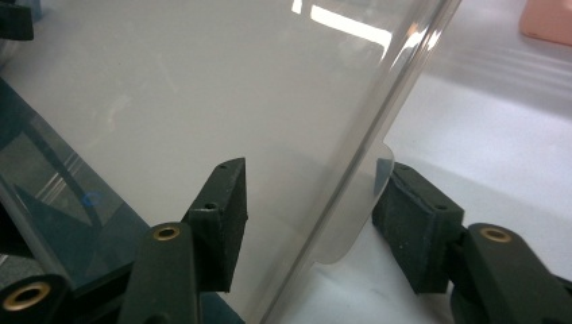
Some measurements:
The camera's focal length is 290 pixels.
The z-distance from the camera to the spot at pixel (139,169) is 15cm.
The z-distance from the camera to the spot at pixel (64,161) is 17cm.
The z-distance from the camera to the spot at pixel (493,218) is 10cm.
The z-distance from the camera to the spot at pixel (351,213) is 10cm.
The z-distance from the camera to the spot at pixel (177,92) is 16cm.
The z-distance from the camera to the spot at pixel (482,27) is 12cm.
